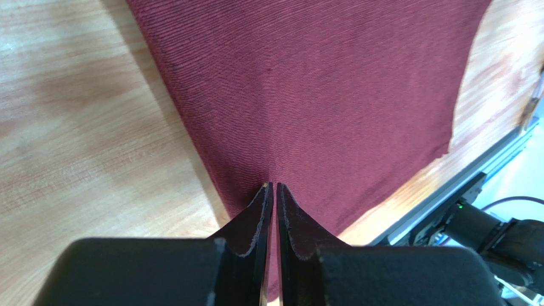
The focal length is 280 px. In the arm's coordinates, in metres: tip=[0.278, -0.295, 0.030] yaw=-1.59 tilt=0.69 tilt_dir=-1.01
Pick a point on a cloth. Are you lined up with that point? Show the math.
Cloth: pixel (312, 83)
Where the gripper would land if lowered vertically: (256, 174)
Offset right in the image ≈ 0.039 m
Offset up in the image ≈ 0.048 m
Image right, in the arm's axes = (cos(yaw), sin(yaw)) = (cos(-1.59), sin(-1.59)) = (-0.019, -1.000)
Image up, in the arm's axes = (-sin(yaw), cos(yaw)) = (1.000, -0.019)
Move = offset right × image right + offset up × image up = 0.039 × (-0.019, -1.000) + 0.048 × (1.000, -0.019) = (0.047, -0.040) m
Target = tip + move = (0.278, -0.295) + (0.047, -0.040) = (0.325, -0.335) m
Length of the move = √(0.047² + (-0.040)²) = 0.062 m
Lined up (within 0.02 m)? 0.062 ≥ 0.02, so no
